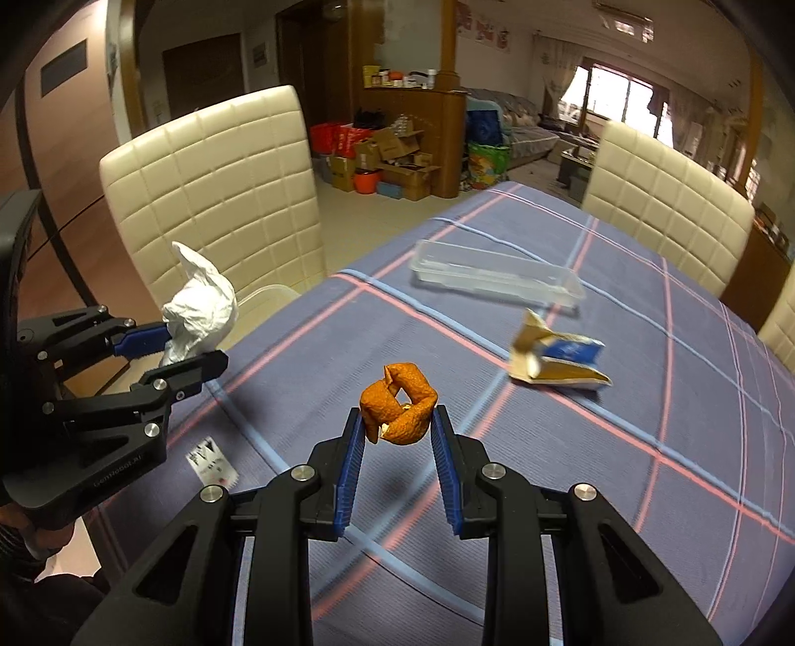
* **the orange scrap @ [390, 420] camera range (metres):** 0.11
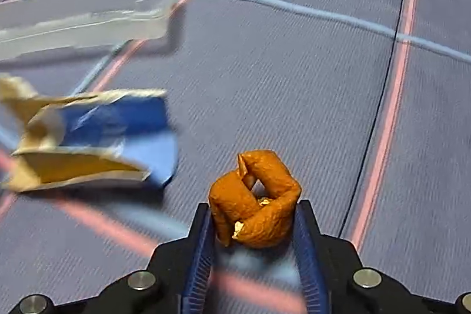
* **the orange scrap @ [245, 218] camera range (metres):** 0.11
